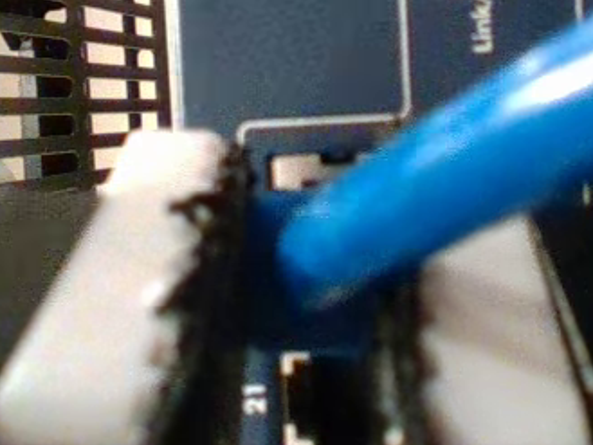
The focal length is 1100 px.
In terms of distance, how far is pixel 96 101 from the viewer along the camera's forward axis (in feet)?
1.457

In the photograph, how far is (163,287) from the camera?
0.255ft

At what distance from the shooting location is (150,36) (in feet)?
1.667

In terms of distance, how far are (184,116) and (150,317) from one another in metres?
0.033

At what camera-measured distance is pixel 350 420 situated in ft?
0.335

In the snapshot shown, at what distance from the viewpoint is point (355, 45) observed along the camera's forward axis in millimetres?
98

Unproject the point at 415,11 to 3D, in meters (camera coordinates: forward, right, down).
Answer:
(0.097, 0.011, -0.019)

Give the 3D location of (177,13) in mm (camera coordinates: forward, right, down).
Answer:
(102, -11, -19)

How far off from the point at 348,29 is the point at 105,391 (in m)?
0.044

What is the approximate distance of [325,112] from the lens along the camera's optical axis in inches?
3.92

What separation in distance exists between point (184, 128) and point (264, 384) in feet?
0.082

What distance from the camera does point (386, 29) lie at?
9.7 centimetres

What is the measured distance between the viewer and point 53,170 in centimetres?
40.8

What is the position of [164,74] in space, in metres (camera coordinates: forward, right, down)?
(0.511, -0.061, -0.069)

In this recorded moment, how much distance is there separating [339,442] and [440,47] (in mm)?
37

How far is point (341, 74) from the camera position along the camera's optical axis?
9.9cm
